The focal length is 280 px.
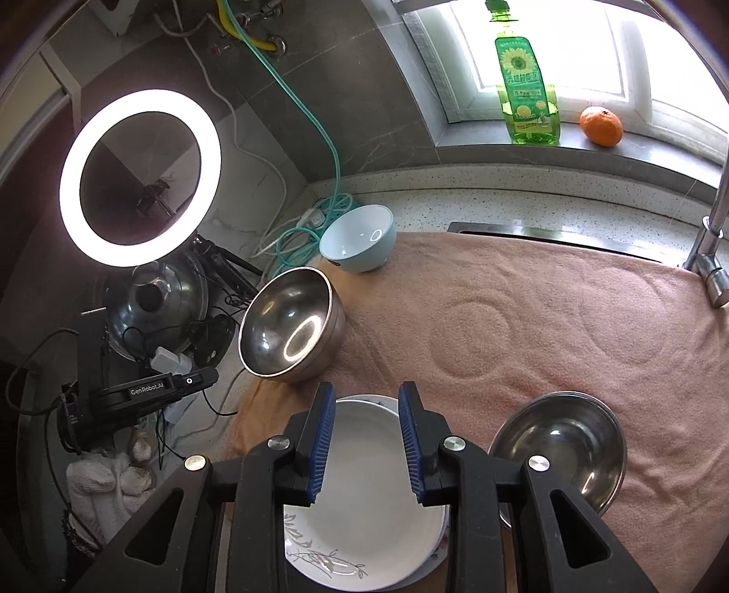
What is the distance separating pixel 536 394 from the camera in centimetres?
21.6

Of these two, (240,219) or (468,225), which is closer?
(468,225)

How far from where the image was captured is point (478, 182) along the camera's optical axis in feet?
1.402

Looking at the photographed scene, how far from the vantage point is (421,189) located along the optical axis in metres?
0.507

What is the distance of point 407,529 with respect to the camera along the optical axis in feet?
0.604

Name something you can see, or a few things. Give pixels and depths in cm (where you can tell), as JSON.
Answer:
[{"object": "plates", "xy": [365, 493], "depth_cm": 23.5}, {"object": "bottle", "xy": [526, 87]}]

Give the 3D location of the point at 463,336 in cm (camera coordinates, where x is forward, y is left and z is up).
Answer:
(28.2, -10.2, -2.0)

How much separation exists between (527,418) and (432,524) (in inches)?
4.26

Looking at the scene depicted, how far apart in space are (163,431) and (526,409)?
2.257ft

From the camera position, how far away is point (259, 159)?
1.729 ft

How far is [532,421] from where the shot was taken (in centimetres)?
17.8

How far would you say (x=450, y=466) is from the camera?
0.071m

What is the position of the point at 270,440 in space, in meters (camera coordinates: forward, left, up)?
(0.078, 0.030, -0.038)

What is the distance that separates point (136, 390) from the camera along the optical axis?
0.163m

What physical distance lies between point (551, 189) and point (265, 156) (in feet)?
1.915

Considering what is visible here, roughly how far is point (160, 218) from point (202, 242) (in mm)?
89

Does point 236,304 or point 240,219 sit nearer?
point 236,304

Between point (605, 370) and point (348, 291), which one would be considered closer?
point (605, 370)
